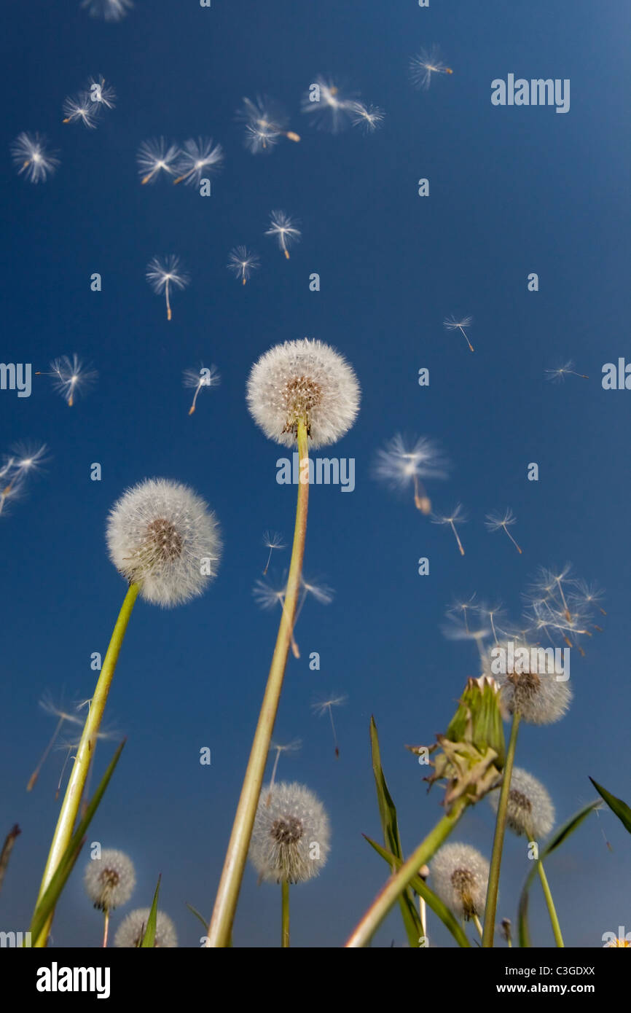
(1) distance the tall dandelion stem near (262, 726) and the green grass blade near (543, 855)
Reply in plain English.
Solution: About 17.7 cm apart.
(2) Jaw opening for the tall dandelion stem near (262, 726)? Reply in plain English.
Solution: About 0.4 cm.
